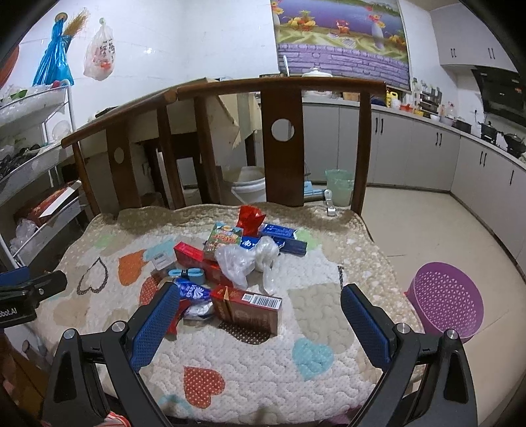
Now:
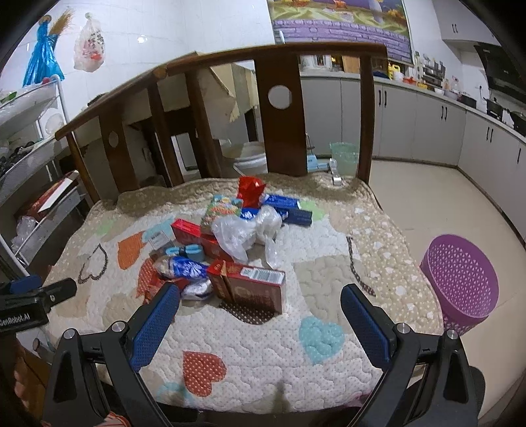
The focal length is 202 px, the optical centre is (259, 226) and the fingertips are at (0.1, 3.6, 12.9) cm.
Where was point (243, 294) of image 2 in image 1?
[243, 317]
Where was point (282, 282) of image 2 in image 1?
[279, 307]
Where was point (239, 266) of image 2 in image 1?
[240, 292]
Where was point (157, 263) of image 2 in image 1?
[160, 283]
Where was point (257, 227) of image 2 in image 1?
[257, 256]
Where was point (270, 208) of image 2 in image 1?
[268, 238]
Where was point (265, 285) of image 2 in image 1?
[263, 309]
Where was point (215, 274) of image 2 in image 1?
[218, 298]
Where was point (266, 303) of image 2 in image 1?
[263, 325]
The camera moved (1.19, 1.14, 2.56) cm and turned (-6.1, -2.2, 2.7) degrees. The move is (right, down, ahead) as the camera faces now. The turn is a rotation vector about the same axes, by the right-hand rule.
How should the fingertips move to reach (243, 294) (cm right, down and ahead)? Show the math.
In image 1: (243, 317)
Lens distortion: too large to triangulate
Estimated depth ≈ 23.2 cm
Right of the camera ≈ -1.8 cm
Down from the camera ≈ 8.2 cm
Offset = (right, down, depth) − fingertips = (-1.8, 8.2, 23.2) − (0.1, 3.6, 12.9) = (-1.9, 4.6, 10.3) cm
Between the fingers? no
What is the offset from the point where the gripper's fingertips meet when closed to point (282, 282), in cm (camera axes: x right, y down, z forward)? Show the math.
In image 1: (279, 307)
Lens distortion: small
With the camera's turn undone = (279, 307) rotated by (6.1, 2.2, -2.7) degrees = (289, 282)
Parallax in x = 289 − 282 = 7 px, too small to triangulate
Estimated depth ≈ 20.3 cm
Right of the camera ≈ 2.4 cm
Down from the camera ≈ 5.8 cm
Offset = (right, down, depth) − fingertips = (2.4, 5.8, 20.3) − (0.1, 3.6, 12.9) = (2.3, 2.2, 7.4) cm
Between the fingers? no
